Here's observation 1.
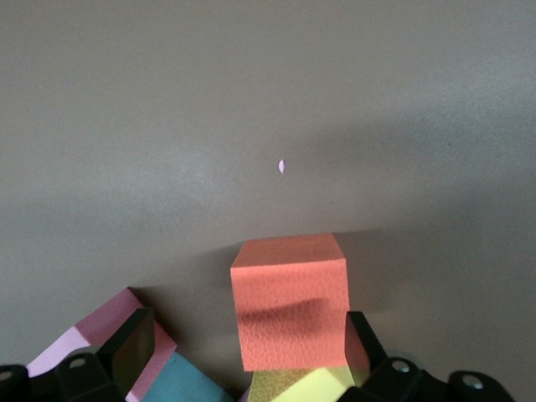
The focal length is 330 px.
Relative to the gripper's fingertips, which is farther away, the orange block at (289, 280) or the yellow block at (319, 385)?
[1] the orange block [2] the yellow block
2
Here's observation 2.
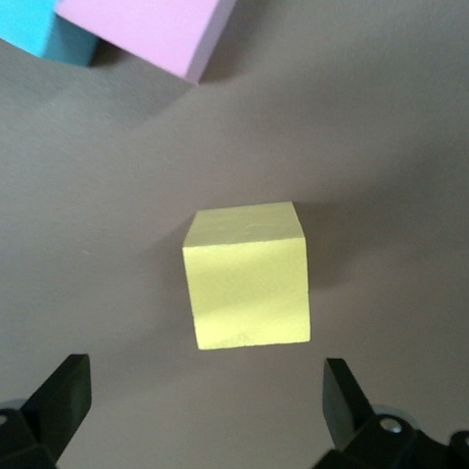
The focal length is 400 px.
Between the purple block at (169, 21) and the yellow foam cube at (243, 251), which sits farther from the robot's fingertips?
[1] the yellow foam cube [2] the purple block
2
